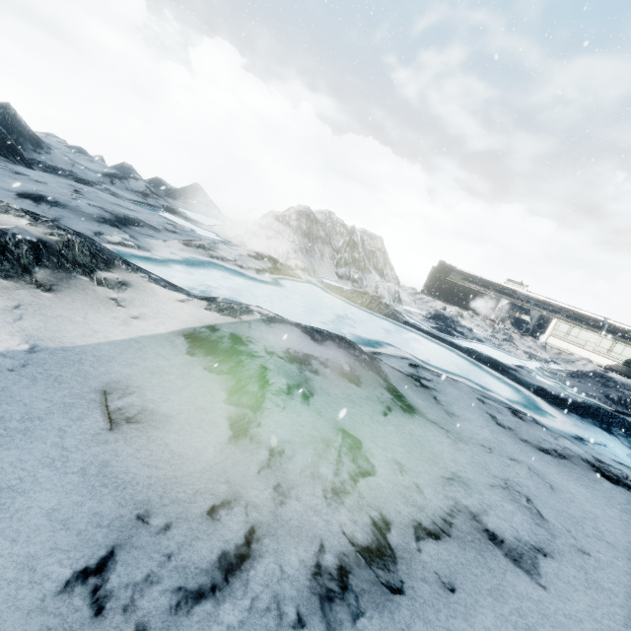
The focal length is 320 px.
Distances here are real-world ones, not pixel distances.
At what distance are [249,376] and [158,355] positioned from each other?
4.88ft

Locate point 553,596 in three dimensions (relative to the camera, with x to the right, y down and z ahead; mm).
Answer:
(2659, 3144, 3523)

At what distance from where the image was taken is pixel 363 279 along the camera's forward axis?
29109 mm

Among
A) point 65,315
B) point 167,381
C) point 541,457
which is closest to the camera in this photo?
point 167,381

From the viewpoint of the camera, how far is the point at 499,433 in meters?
7.58

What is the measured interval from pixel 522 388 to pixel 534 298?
27823mm

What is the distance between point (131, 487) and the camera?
9.69ft

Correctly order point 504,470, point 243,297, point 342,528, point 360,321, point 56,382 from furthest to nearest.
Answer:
point 360,321
point 243,297
point 504,470
point 56,382
point 342,528

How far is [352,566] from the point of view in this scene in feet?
9.48

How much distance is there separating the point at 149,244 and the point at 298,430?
12.9m

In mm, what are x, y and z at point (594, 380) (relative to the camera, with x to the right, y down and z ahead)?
(17532, 4065, 19859)

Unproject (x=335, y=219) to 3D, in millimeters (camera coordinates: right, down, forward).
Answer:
(2210, -10512, 34500)

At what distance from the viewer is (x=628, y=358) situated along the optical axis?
30000 millimetres

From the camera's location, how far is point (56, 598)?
2059mm

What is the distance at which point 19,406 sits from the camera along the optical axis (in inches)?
131

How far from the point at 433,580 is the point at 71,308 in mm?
6286

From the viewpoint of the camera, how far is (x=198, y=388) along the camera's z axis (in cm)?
457

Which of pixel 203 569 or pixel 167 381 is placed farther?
pixel 167 381

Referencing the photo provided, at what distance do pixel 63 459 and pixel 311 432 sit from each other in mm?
2728

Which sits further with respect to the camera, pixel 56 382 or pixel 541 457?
pixel 541 457

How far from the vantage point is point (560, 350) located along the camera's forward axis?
32812mm

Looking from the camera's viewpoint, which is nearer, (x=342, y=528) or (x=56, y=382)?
(x=342, y=528)

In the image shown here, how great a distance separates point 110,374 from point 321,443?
301 cm
